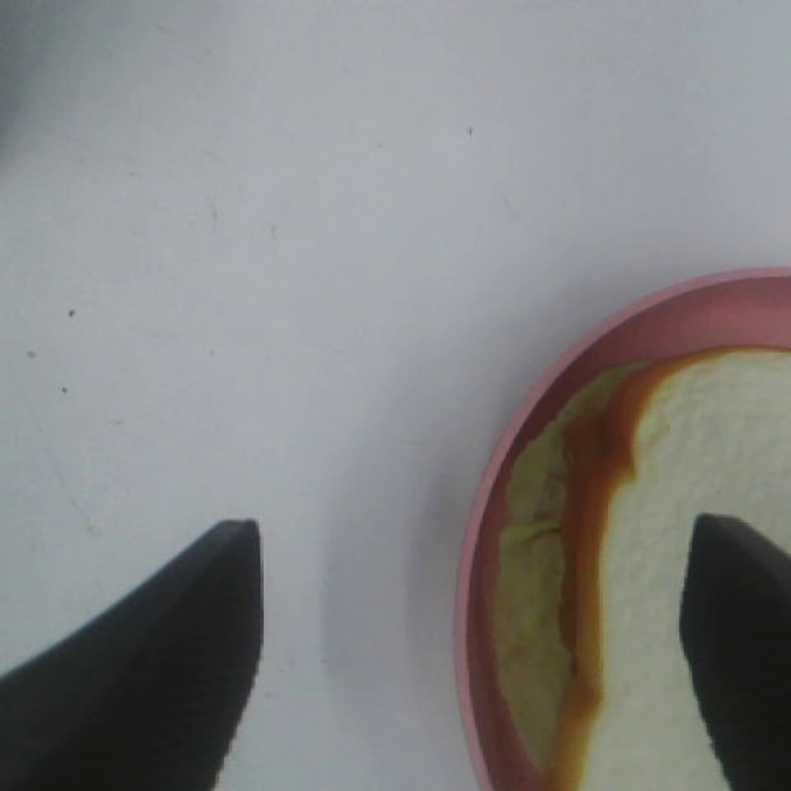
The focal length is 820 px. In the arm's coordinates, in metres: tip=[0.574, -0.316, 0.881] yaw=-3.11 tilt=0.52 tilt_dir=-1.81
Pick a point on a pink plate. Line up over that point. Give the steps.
Pink plate: at (740, 295)
Spot straight below the gripper: (397, 525)
Gap right in the image: about 0.104 m
Gap up in the image: about 0.072 m
Image right, in the arm's axes = (cos(yaw), sin(yaw)) = (cos(-3.11), sin(-3.11)) = (-1.000, -0.032)
Image up, in the arm's axes = (-sin(yaw), cos(yaw)) = (0.032, -1.000)
Move = gap right * image right + gap up * image up = 0.104 * (-1.000, -0.032) + 0.072 * (0.032, -1.000) = (-0.102, -0.075) m
New position = tip + move = (0.574, -0.316) + (-0.102, -0.075) = (0.472, -0.391) m
Distance to move = sqrt((-0.102)^2 + (-0.075)^2) = 0.127 m
Lined up before moving (within 0.02 m)? 0.127 >= 0.02, so no
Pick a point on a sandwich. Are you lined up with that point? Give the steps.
Sandwich: at (770, 495)
Spot straight below the gripper: (397, 525)
Gap right in the image: about 0.093 m
Gap up in the image: about 0.011 m
Image right, in the arm's axes = (cos(yaw), sin(yaw)) = (cos(-3.11), sin(-3.11)) = (-1.000, -0.032)
Image up, in the arm's axes = (-sin(yaw), cos(yaw)) = (0.032, -1.000)
Move = gap right * image right + gap up * image up = 0.093 * (-1.000, -0.032) + 0.011 * (0.032, -1.000) = (-0.093, -0.014) m
New position = tip + move = (0.574, -0.316) + (-0.093, -0.014) = (0.481, -0.330) m
Distance to move = sqrt((-0.093)^2 + (-0.014)^2) = 0.094 m
Lined up (within 0.02 m)? 0.094 >= 0.02, so no
